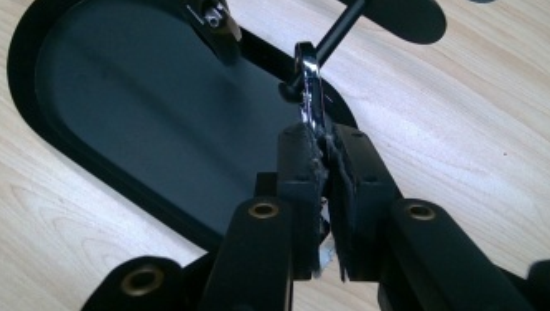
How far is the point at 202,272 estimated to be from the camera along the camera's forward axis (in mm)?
69

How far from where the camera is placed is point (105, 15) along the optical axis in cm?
31.2

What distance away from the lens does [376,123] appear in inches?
11.56

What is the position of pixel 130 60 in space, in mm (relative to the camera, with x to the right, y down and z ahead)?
(-122, -81, 307)

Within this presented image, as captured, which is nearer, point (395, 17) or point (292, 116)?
point (395, 17)

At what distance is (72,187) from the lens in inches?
11.78

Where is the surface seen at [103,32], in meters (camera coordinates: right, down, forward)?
(-0.147, -0.106, 0.310)

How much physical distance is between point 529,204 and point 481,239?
0.162 ft

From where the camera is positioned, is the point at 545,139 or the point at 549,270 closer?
the point at 549,270

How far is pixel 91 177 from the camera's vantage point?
29.9 centimetres

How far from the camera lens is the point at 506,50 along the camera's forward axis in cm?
29.7

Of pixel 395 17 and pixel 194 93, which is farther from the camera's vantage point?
pixel 194 93

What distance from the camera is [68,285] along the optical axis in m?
0.29

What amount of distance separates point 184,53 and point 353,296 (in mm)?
240

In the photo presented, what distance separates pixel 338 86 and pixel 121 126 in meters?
0.18

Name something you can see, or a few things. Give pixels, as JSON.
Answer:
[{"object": "rack peg", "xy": [342, 25]}, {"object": "clip", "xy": [310, 93]}]

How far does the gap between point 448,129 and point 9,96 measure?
1.215 feet

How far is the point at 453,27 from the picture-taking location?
30.1cm
